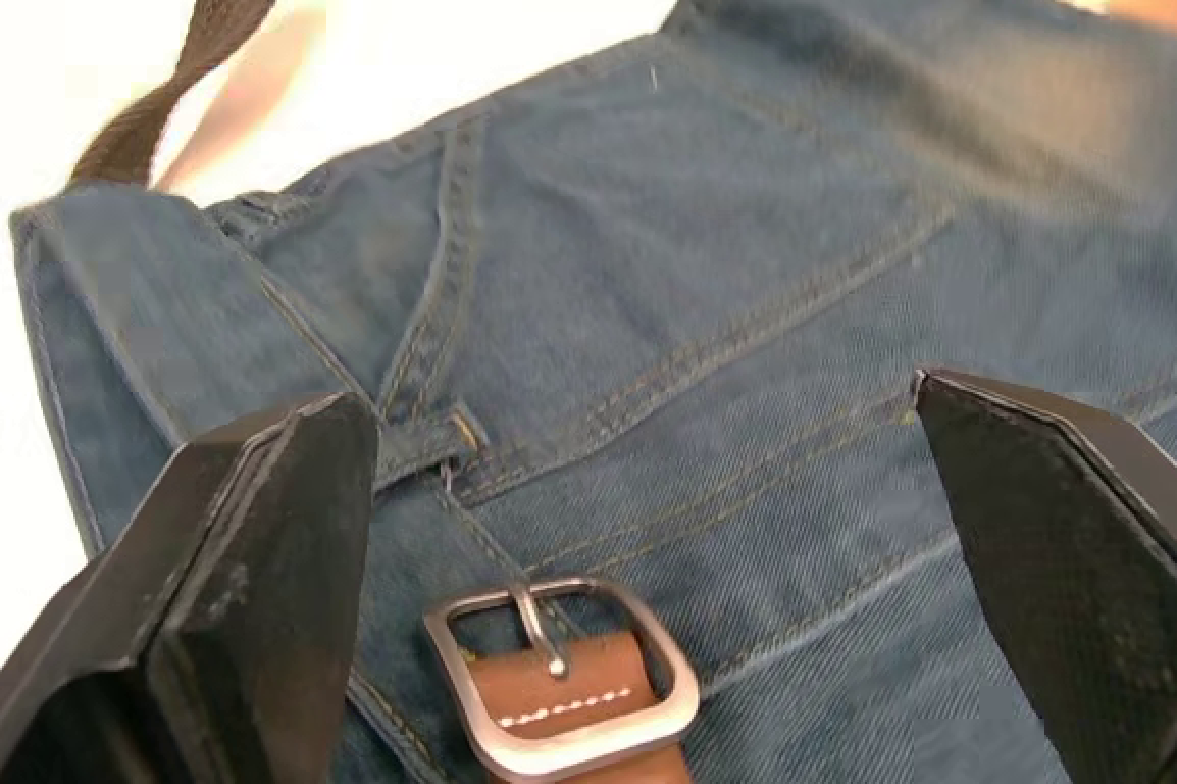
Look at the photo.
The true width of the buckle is 3.8 cm.
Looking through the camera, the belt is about 12.9 cm away.
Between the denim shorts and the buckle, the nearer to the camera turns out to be the buckle.
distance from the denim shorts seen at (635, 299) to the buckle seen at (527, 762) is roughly 14.0 cm
